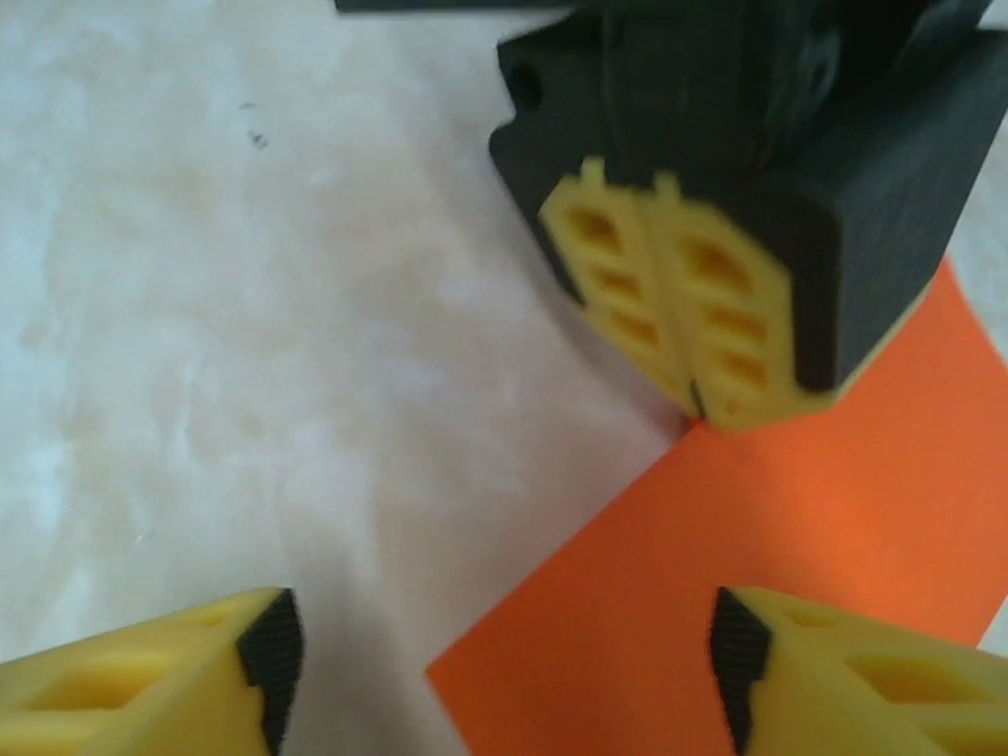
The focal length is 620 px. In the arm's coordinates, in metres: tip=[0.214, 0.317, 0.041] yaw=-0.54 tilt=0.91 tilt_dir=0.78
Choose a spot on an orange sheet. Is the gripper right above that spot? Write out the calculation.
Orange sheet: at (867, 507)
Where the gripper would land: (457, 628)
Offset right in the picture ≈ 0.101 m
Offset up in the picture ≈ 0.028 m
Picture right, in the arm's axes = (cos(yaw), sin(yaw)) = (cos(-0.54), sin(-0.54)) = (0.858, -0.514)
Picture up, in the arm's axes = (-sin(yaw), cos(yaw)) = (0.514, 0.858)
Move = offset right · picture right + offset up · picture up = 0.101 · (0.858, -0.514) + 0.028 · (0.514, 0.858) = (0.101, -0.028) m
New position = tip + move = (0.214, 0.317) + (0.101, -0.028) = (0.315, 0.289) m
Length of the move = √(0.101² + (-0.028)²) = 0.105 m
Lined up (within 0.02 m)? 0.105 ≥ 0.02, so no
